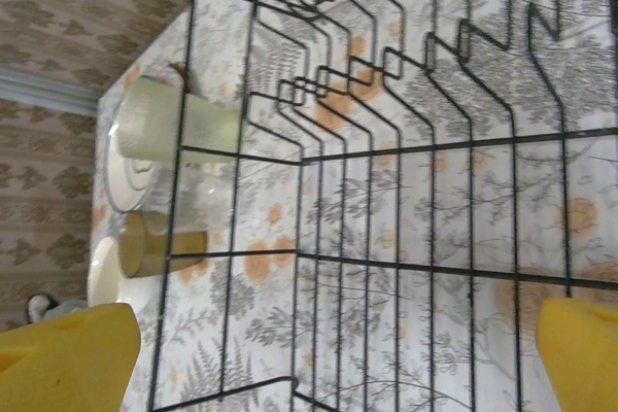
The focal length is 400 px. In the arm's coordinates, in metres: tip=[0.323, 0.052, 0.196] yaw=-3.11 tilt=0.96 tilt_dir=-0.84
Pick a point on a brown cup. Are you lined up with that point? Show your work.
Brown cup: at (142, 249)
Where the gripper would land, going straight down: (550, 285)
Gap right in the image ~ -0.360 m
Gap up in the image ~ 0.031 m
Image right, in the arm's axes = (cos(yaw), sin(yaw)) = (cos(-3.11), sin(-3.11)) = (-1.000, -0.032)
Image up, in the arm's axes = (-sin(yaw), cos(yaw)) = (0.032, -1.000)
Move = gap right * image right + gap up * image up = -0.360 * (-1.000, -0.032) + 0.031 * (0.032, -1.000) = (0.361, -0.019) m
Goal = tip + move = (0.323, 0.052) + (0.361, -0.019) = (0.684, 0.033) m
Distance to move = sqrt(0.361**2 + (-0.019)**2) = 0.361 m
Lined up (within 0.02 m)? 0.361 >= 0.02, so no
